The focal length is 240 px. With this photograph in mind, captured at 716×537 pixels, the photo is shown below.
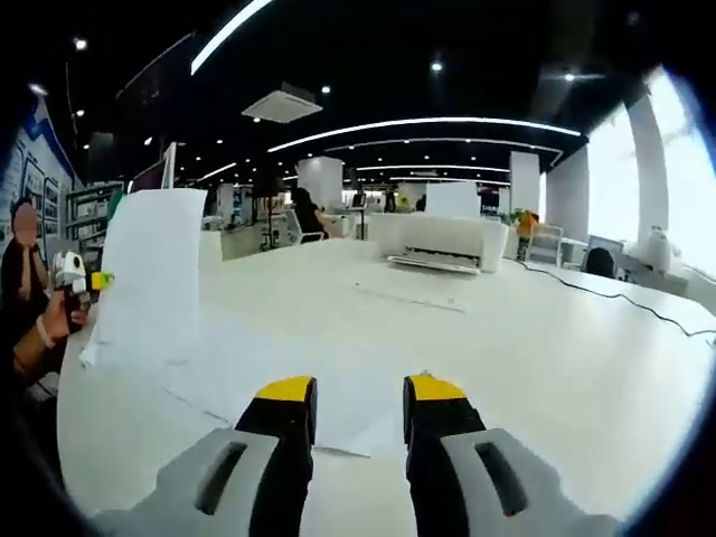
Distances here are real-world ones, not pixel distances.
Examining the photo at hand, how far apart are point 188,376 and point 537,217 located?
3.21 meters

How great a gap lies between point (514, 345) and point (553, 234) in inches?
117.44

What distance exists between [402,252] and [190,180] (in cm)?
613.2

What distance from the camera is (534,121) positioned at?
2476mm

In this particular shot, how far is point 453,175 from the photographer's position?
5.14m

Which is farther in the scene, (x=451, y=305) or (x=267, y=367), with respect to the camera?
(x=451, y=305)

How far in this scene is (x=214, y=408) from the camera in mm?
156

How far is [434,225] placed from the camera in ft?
2.16

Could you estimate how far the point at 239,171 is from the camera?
4.75m

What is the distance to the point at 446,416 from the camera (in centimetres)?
6.8

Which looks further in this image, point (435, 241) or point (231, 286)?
point (435, 241)

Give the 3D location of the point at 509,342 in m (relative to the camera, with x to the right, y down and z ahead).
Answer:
(0.209, 0.099, 0.267)

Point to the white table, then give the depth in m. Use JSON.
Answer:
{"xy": [537, 358], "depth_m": 0.222}

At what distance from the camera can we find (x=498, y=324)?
1.045 feet

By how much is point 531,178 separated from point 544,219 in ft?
4.71

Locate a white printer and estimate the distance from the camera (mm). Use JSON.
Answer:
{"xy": [436, 241], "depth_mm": 693}

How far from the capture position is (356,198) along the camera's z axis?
11.918 ft

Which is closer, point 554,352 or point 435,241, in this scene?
point 554,352

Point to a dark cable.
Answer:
(608, 295)

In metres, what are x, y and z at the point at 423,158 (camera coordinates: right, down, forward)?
(1.587, -2.797, 5.176)
